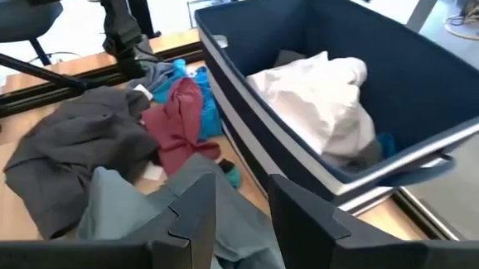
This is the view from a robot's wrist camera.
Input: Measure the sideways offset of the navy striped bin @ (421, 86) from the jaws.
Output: 30.3 cm to the right
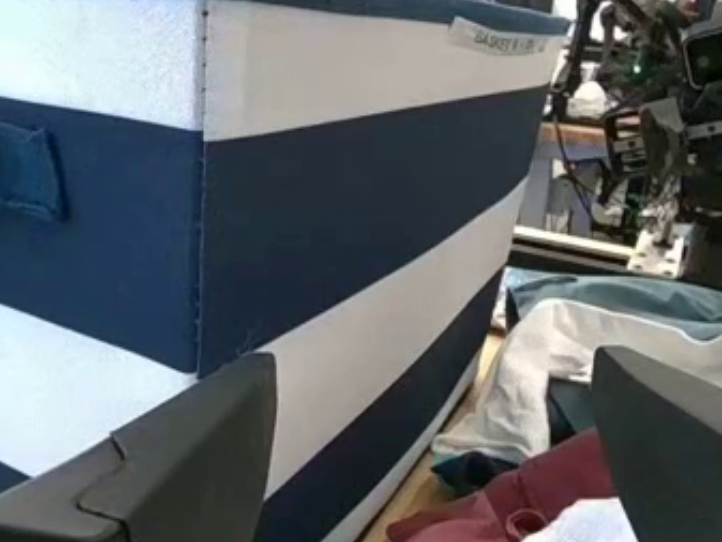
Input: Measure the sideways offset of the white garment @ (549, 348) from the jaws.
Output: 9.8 cm to the right
